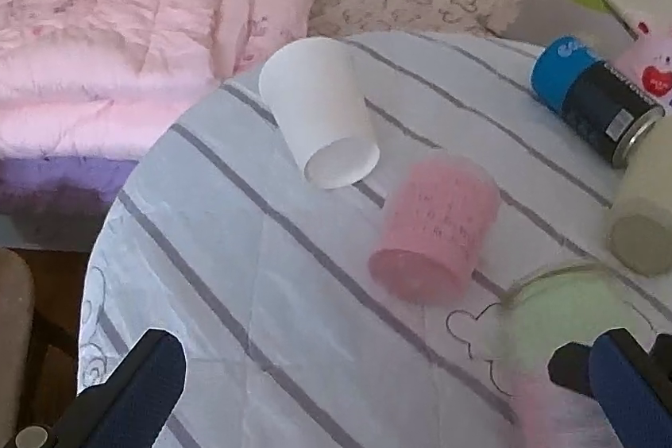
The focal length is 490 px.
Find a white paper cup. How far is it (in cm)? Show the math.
Location: (308, 86)
Edges: (294, 42), (343, 186)
Size in the image = √((343 − 294)² + (186 − 42)²) = 152 px
Actual size ≈ 10.3 cm
Distance = focal length × actual size ÷ size in the image = 490 × 10.3 ÷ 152 = 33.2 cm
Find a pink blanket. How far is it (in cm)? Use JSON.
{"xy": [83, 51], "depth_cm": 69.6}
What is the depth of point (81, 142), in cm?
74.4
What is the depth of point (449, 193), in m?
0.259
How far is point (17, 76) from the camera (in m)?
0.665
